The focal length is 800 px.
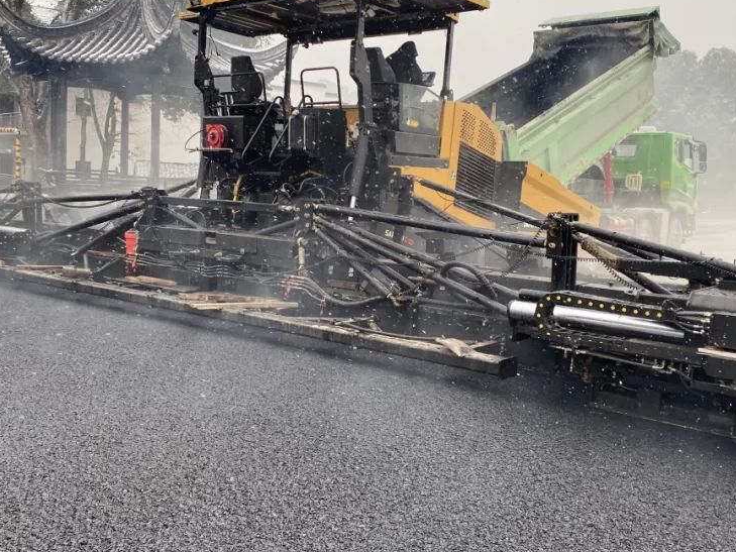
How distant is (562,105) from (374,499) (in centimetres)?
648

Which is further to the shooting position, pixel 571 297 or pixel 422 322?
pixel 422 322

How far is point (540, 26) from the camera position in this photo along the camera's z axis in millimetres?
9778

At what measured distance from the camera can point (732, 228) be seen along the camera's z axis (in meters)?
19.3

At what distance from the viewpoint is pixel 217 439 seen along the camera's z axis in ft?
11.5

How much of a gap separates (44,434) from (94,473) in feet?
1.82

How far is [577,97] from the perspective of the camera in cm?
857

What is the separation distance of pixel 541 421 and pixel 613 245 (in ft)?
3.74

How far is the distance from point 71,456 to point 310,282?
2269 millimetres

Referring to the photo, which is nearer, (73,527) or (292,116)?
(73,527)

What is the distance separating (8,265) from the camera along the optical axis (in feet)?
24.2

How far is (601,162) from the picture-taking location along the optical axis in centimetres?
1080

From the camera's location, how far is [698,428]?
3.45m

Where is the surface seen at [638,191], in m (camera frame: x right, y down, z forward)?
(3.98, -1.25, 11.75)

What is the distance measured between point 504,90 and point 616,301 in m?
6.54

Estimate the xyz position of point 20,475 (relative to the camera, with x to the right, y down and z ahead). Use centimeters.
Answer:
(-132, 76, 304)

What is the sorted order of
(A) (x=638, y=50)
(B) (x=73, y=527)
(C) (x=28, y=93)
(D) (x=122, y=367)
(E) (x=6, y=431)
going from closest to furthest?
1. (B) (x=73, y=527)
2. (E) (x=6, y=431)
3. (D) (x=122, y=367)
4. (A) (x=638, y=50)
5. (C) (x=28, y=93)

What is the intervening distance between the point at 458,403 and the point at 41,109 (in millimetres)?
15361

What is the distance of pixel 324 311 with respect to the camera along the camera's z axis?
513 centimetres

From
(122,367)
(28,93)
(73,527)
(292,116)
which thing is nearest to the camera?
(73,527)

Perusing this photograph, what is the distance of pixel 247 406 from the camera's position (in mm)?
3978

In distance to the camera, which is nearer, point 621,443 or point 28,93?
point 621,443

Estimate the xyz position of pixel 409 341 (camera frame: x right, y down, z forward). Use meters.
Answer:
(0.22, 0.35, 4.32)
